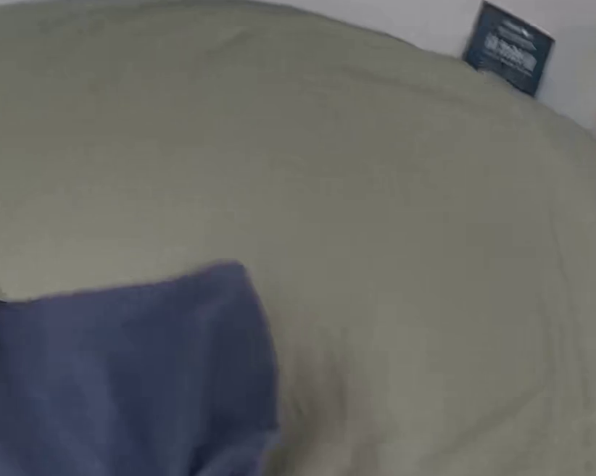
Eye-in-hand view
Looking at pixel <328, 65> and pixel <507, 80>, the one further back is pixel <507, 80>.
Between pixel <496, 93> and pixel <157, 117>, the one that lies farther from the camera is pixel <496, 93>.
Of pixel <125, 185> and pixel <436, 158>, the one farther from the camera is pixel <436, 158>.
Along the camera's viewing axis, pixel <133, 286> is 18.0 centimeters out.
